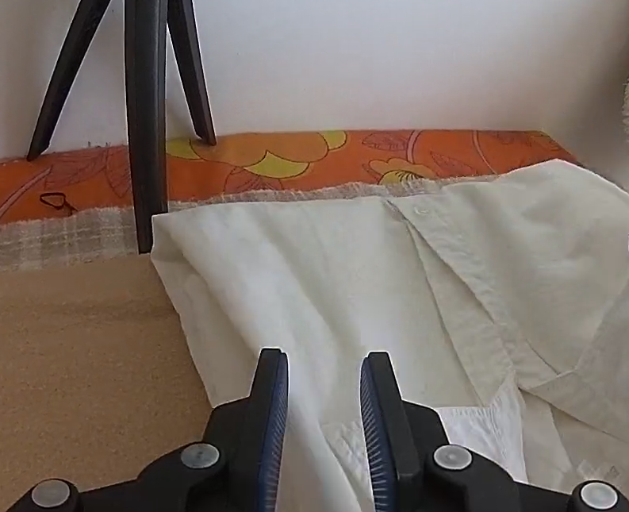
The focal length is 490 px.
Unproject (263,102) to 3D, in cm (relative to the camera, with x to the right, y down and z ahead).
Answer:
(-3.8, -11.5, 35.1)

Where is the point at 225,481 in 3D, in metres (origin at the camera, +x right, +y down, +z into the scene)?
(-0.015, 0.039, 0.077)

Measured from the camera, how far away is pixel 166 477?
0.074m

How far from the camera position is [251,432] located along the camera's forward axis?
0.295 feet

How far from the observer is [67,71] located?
24.1cm

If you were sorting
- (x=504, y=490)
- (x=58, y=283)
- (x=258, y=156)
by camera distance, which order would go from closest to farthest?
(x=504, y=490) → (x=58, y=283) → (x=258, y=156)

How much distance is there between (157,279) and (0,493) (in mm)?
126

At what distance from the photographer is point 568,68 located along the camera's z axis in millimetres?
477

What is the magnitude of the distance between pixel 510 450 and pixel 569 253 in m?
0.101

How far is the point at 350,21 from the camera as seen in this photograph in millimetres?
329

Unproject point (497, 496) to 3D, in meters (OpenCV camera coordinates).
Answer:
(0.029, 0.039, 0.067)

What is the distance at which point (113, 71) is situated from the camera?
0.271 meters

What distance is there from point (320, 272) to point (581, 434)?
138mm

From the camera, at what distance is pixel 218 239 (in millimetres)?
195

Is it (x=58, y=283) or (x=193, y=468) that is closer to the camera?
(x=193, y=468)

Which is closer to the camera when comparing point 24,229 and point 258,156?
point 24,229

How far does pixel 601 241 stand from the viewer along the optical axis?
0.680ft

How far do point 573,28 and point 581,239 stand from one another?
0.353 metres

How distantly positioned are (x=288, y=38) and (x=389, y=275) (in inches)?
7.90

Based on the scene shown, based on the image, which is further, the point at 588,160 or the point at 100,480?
the point at 588,160

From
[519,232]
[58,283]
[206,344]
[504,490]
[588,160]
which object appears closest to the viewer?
[504,490]

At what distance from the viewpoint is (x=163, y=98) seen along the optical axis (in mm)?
219

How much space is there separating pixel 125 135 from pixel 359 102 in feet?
0.629
